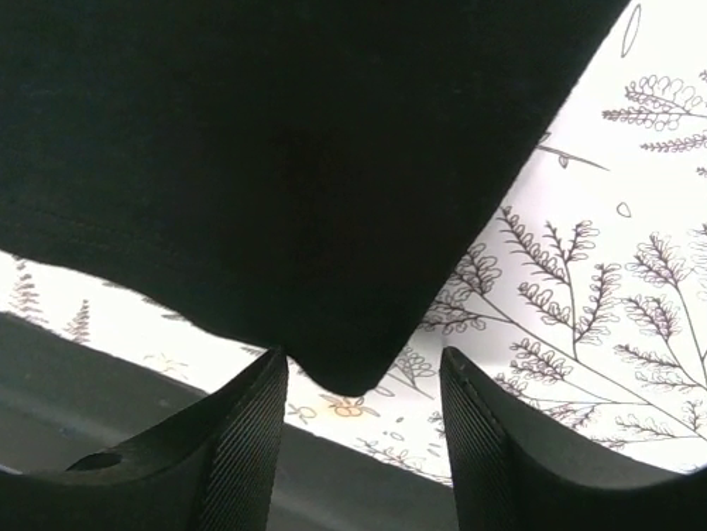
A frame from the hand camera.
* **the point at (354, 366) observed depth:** 16.1 cm
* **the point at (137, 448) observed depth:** 8.3 cm
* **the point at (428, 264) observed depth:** 13.2 cm
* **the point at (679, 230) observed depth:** 11.4 cm
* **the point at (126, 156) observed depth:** 12.7 cm
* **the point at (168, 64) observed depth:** 11.1 cm
